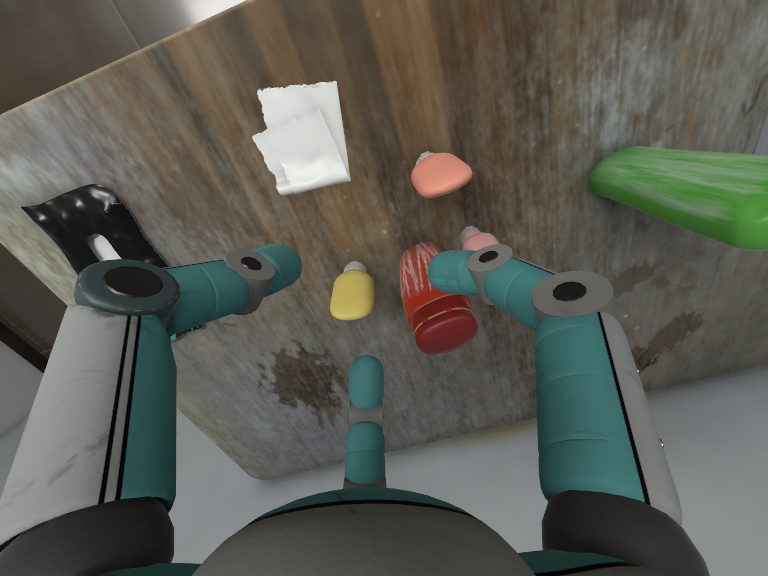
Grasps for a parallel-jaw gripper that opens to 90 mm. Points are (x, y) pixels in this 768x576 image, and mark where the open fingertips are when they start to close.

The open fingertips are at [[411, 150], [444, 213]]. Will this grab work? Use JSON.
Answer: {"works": true}

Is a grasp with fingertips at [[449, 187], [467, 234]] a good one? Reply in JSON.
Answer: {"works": false, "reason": "finger_hits_object"}

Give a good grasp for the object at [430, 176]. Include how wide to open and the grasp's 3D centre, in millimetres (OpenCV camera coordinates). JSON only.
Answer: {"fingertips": [[409, 190], [474, 166]], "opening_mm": 62, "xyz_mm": [53, -102, 272]}

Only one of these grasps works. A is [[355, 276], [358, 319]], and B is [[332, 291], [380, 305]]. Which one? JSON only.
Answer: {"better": "A", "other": "slips"}

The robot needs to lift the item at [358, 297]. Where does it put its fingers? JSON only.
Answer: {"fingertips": [[326, 299], [378, 298]]}

